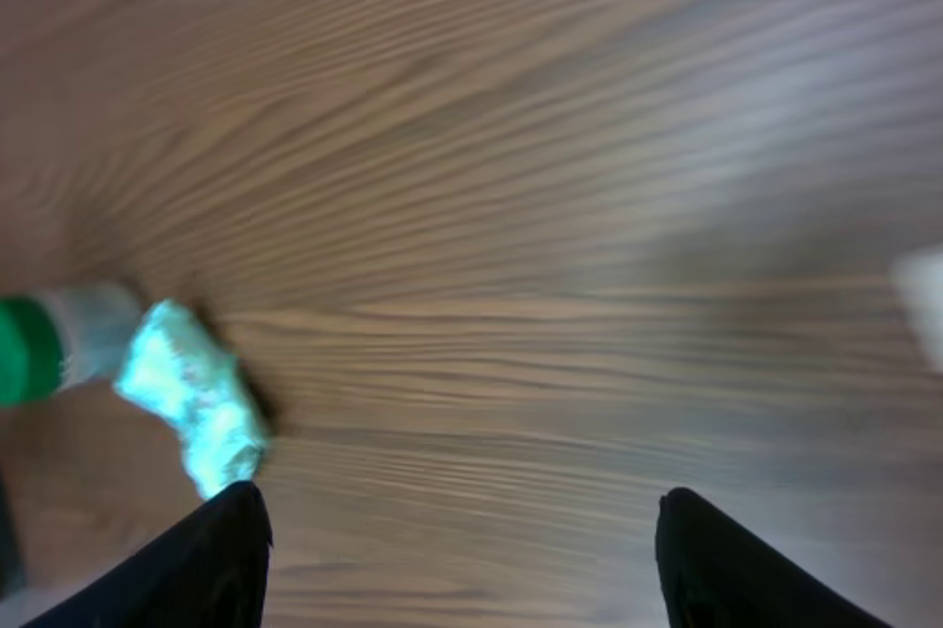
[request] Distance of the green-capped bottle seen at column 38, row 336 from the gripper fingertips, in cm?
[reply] 36.1 centimeters
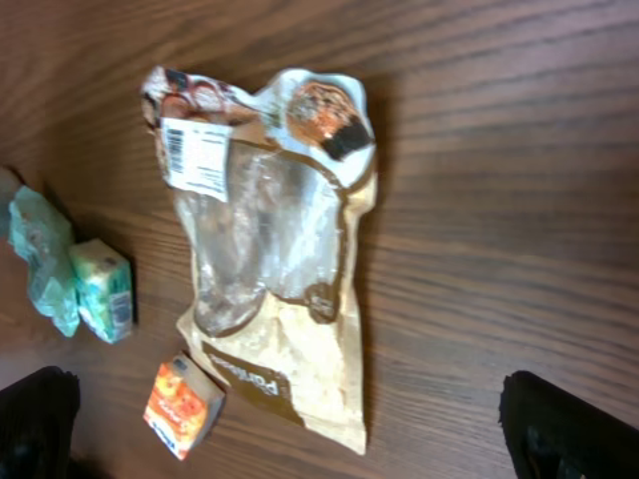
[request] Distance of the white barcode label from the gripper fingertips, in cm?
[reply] 16.5 centimeters
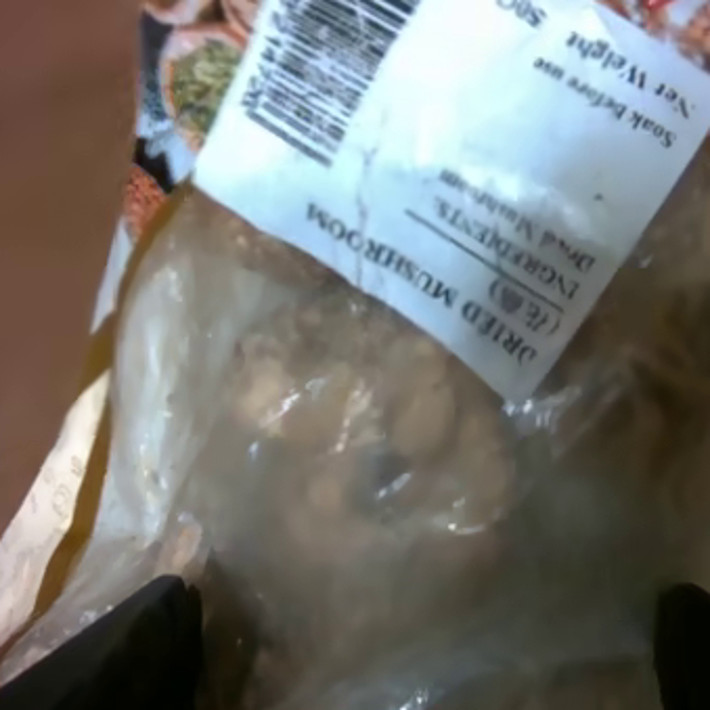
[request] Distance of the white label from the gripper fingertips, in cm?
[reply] 6.0 centimeters
